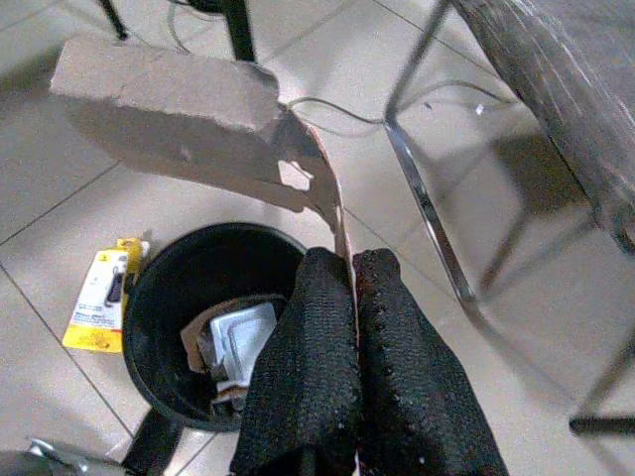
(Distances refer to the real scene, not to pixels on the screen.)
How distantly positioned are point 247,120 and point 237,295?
1.948ft

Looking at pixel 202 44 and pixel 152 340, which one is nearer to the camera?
pixel 152 340

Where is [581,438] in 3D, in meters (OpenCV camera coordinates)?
(0.432, 0.336, 0.672)

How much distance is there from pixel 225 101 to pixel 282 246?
431mm

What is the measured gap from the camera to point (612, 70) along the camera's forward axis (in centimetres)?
41.4

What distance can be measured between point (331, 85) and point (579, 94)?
630 mm

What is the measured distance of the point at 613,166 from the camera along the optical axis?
38.2 cm

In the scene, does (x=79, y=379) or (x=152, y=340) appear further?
(x=79, y=379)

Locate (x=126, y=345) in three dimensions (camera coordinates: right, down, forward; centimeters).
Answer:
(-22.7, 12.8, 46.7)

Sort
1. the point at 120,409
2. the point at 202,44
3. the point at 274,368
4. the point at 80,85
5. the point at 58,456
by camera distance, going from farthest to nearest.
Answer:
the point at 202,44
the point at 120,409
the point at 58,456
the point at 80,85
the point at 274,368

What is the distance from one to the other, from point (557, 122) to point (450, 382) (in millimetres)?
453

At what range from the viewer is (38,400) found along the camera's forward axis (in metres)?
0.663

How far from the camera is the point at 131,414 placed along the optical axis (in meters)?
0.660

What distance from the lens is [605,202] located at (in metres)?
0.390

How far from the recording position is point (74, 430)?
0.644 m

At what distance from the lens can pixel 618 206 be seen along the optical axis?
38.2 centimetres

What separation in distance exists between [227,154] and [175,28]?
1087 mm

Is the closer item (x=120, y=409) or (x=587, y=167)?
(x=587, y=167)

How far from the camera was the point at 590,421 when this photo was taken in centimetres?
64.1

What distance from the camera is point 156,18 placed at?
102.8 centimetres

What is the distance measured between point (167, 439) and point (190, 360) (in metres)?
0.131

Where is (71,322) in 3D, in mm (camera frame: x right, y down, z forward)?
(-443, 154, 711)

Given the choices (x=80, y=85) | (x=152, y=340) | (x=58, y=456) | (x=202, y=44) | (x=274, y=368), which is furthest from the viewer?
(x=202, y=44)
